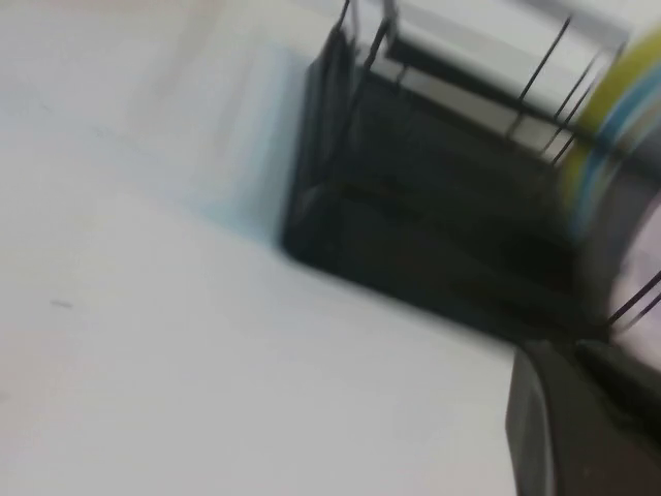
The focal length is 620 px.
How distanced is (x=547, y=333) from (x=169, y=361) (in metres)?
0.234

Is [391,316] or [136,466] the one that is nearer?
[136,466]

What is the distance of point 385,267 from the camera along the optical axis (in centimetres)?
37.0

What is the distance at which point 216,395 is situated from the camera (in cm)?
27.7

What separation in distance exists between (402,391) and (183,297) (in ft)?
0.399

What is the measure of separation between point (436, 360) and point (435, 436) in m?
0.056

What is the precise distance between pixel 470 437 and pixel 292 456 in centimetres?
10.0

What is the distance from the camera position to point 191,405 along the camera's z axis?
0.879ft

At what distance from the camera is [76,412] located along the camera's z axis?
24.4 centimetres

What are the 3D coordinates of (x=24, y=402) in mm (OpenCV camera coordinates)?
(-113, 55, 239)

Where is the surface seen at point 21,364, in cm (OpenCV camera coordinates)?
(-12.0, 4.3, 25.1)

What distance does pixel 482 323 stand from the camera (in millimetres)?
389

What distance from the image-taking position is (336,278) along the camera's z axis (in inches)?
14.60

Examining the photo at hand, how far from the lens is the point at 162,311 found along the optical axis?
30.2cm

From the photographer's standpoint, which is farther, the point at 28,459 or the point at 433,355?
the point at 433,355

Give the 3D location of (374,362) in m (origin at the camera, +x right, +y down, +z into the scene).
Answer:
(0.027, 0.056, 0.332)

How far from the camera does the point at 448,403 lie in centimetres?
32.9

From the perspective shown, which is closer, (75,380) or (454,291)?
(75,380)

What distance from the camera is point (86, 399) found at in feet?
0.822

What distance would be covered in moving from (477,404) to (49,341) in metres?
0.216
